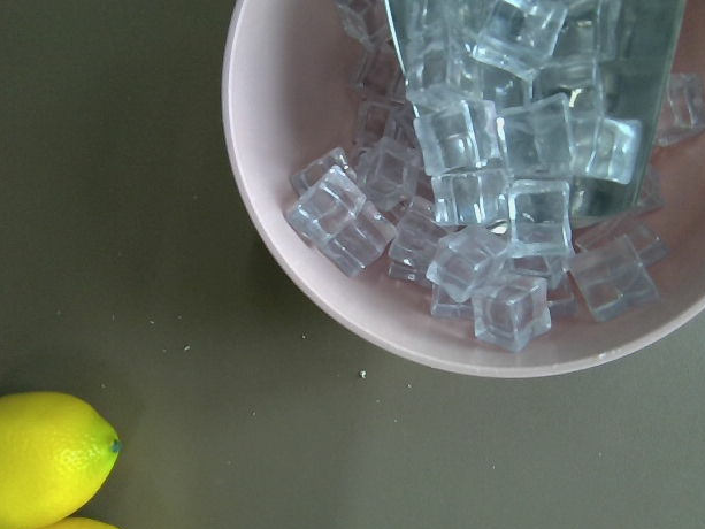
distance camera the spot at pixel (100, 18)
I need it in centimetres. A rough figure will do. Roughly 30 cm.
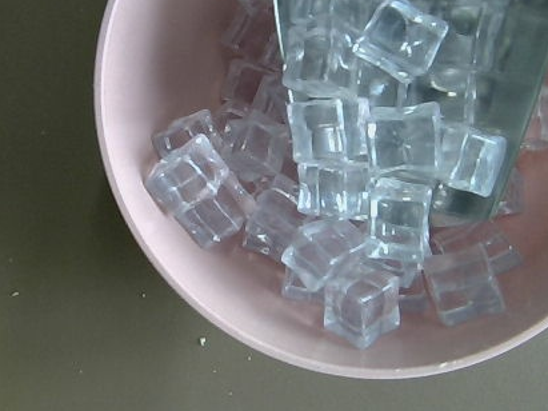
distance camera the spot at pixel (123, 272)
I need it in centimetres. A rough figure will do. Roughly 32 cm.
